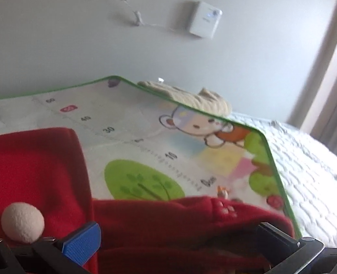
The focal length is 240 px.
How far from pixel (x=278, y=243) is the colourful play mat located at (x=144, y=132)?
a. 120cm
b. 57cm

b

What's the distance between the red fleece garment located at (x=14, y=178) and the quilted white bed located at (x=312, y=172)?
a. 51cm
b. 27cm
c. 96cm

c

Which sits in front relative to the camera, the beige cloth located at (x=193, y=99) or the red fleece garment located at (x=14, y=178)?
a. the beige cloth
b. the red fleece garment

b

